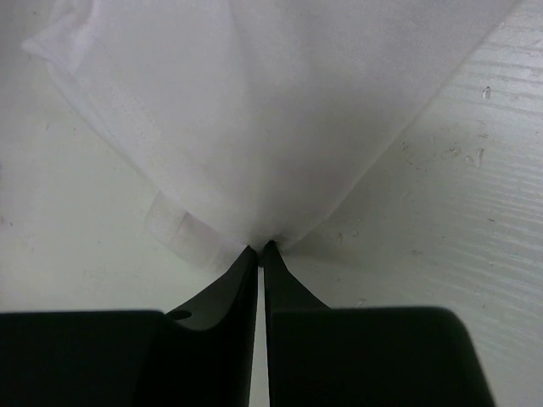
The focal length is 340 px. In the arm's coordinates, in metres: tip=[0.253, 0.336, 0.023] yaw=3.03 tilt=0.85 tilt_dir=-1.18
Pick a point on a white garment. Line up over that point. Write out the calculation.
White garment: pixel (253, 106)
Going straight down, the gripper lands at: (266, 247)
Offset right in the image ~ -0.001 m
Offset up in the image ~ 0.062 m
Image right, in the arm's axes = (cos(yaw), sin(yaw)) = (cos(3.03), sin(3.03)) = (-0.994, 0.111)
Image up, in the arm's axes = (-sin(yaw), cos(yaw)) = (-0.111, -0.994)
Move = offset right * image right + offset up * image up = -0.001 * (-0.994, 0.111) + 0.062 * (-0.111, -0.994) = (-0.006, -0.062) m
New position = tip + move = (0.253, 0.336) + (-0.006, -0.062) = (0.247, 0.274) m
Distance to move = sqrt((-0.006)**2 + (-0.062)**2) = 0.062 m
Lined up to begin with (within 0.02 m)? 0.062 >= 0.02, so no
